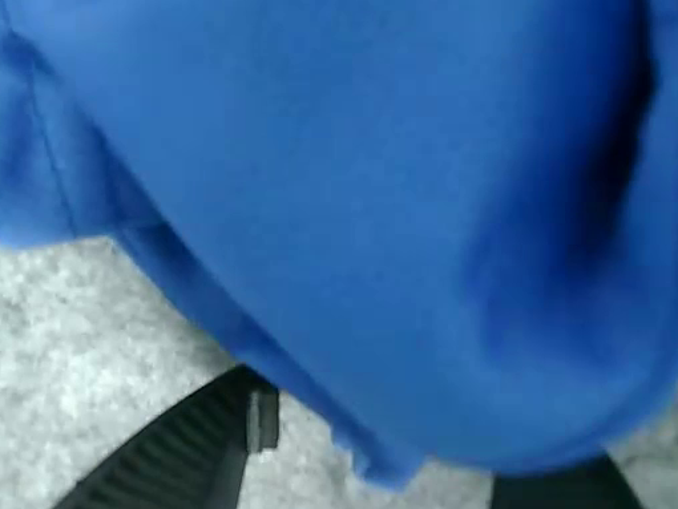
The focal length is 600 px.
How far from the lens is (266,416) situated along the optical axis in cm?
11.5

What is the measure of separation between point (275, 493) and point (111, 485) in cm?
5.3

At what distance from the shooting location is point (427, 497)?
5.24 inches

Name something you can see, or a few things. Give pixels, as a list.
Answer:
- blue shirt (350, 146)

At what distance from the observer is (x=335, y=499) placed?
133 mm

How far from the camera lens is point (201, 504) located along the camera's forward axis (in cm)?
8.7

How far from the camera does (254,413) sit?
0.113 meters

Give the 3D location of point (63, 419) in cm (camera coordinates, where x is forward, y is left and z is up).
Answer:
(12.6, 5.9, -3.5)

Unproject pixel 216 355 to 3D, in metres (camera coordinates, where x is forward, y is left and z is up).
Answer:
(0.122, 0.025, -0.021)

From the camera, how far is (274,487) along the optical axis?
0.433 feet

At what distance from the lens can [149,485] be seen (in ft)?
0.290

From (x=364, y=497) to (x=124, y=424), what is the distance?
0.055 meters

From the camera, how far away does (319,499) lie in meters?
0.133
